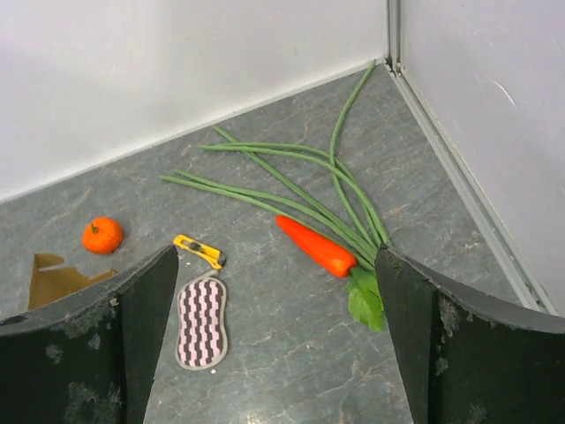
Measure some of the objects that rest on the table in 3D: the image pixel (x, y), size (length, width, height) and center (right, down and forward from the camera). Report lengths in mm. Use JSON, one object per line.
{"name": "green long bean", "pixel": [381, 231], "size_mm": [431, 106, 26], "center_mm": [28, -77, 674]}

